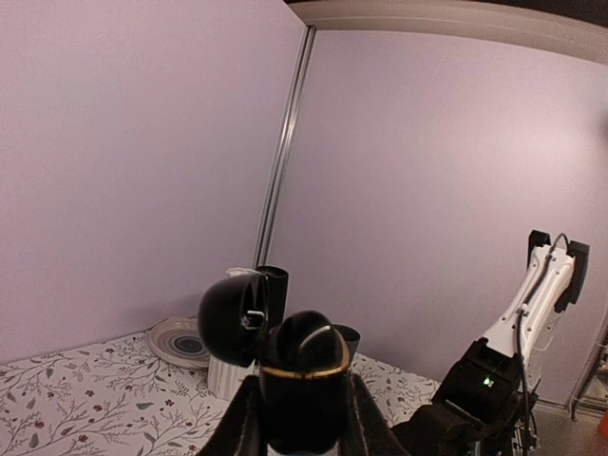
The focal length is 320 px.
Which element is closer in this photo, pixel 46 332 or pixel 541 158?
pixel 46 332

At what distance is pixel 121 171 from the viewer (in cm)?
55.6

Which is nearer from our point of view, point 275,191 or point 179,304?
point 179,304

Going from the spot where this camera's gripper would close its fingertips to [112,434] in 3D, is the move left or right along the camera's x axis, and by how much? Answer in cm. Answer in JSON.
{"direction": "left", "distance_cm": 27.9}

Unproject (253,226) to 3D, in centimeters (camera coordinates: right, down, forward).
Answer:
(-14.5, 0.8, 97.4)

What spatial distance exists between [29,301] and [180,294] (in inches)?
15.41

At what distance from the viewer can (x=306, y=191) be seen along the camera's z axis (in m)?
0.962

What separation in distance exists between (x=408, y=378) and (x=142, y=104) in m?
0.861

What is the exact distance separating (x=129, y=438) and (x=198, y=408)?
0.456ft

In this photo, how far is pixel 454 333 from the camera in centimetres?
74.7

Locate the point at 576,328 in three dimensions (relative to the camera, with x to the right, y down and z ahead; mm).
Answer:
(700, 266, 588)

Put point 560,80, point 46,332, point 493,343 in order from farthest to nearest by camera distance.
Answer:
point 560,80
point 46,332
point 493,343

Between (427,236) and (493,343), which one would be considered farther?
(427,236)

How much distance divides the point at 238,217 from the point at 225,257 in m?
0.122

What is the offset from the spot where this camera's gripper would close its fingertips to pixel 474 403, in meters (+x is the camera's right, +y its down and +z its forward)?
(0.175, 0.130, 0.168)

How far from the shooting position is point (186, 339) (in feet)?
2.228

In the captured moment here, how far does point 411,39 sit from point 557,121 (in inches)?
18.32

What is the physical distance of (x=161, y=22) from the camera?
20.76 inches

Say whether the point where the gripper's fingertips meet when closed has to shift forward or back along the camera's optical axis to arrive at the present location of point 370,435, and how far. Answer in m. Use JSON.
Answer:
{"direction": "back", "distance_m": 0.033}

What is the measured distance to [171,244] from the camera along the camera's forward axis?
71.2cm

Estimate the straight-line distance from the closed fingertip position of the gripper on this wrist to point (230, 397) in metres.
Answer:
0.515

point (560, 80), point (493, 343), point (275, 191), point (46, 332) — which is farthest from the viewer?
point (275, 191)

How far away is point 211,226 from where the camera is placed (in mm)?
820

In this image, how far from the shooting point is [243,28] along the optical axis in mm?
723

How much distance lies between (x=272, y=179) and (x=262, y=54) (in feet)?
1.237

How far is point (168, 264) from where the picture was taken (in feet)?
2.350

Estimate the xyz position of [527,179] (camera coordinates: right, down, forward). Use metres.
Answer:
(0.561, -0.111, 0.663)
